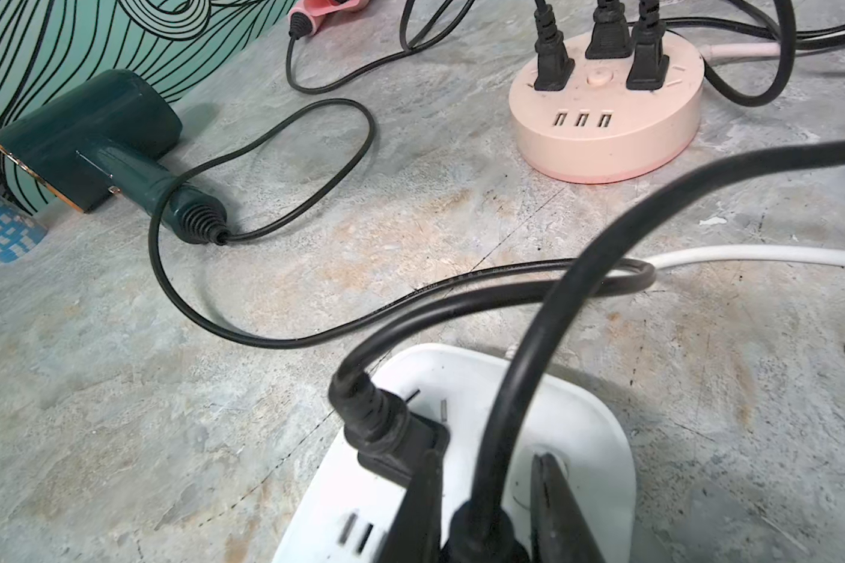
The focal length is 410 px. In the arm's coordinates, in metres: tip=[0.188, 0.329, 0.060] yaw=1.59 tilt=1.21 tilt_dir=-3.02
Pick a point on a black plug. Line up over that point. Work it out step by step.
Black plug: at (612, 44)
Spot straight below the gripper: (529, 527)
Offset right in the picture ≈ 0.071 m
Offset up in the picture ≈ 0.218 m
Picture right, in the arm's axes = (cos(yaw), sin(yaw)) = (cos(1.59), sin(1.59)) = (-0.019, 1.000)
Picture up, in the arm's axes = (-sin(yaw), cos(yaw)) = (-1.000, -0.019)
Move = offset right * picture right + offset up * picture up = 0.071 * (-0.019, 1.000) + 0.218 * (-1.000, -0.019) = (-0.219, 0.067) m
Target = tip + move = (0.188, 0.329) + (-0.219, 0.067) = (-0.031, 0.396) m
Length of the move = sqrt((-0.219)^2 + 0.067^2) = 0.229 m
Lined up to begin with (within 0.02 m)? 0.229 >= 0.02, so no
